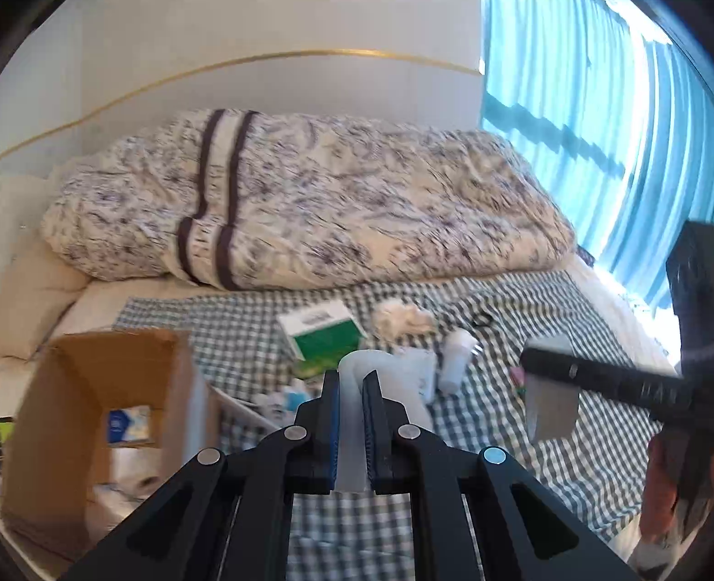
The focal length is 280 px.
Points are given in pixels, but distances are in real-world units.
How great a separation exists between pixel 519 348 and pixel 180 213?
791mm

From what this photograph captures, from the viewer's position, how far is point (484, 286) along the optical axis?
1.743ft

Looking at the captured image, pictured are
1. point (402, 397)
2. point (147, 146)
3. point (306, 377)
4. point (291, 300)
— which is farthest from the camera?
point (147, 146)

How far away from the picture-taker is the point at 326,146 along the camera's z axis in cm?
70.9

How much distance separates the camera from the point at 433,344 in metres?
0.421

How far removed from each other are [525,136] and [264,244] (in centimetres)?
152.0

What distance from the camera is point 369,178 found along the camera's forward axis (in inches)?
26.49

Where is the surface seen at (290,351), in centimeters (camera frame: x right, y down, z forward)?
(-8.2, 7.4, 33.3)

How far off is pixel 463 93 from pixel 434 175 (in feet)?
2.486

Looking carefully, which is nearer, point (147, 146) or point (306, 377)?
point (306, 377)

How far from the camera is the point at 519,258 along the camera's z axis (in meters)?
0.550

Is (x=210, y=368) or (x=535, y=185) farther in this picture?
(x=535, y=185)

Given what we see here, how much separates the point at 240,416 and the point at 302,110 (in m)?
1.162

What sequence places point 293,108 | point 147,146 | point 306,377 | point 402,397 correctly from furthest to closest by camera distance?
point 293,108 > point 147,146 > point 306,377 > point 402,397

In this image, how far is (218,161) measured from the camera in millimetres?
623

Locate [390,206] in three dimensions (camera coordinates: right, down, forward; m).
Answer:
(0.075, -0.183, 0.594)

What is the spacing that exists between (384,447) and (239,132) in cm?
82.6

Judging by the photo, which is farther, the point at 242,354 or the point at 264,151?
the point at 264,151

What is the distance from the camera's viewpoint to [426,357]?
38.0cm

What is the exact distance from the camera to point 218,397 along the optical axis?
0.294m

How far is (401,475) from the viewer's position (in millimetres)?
61

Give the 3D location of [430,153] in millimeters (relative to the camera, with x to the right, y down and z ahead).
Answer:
(204, -382, 697)

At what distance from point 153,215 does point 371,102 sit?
979mm
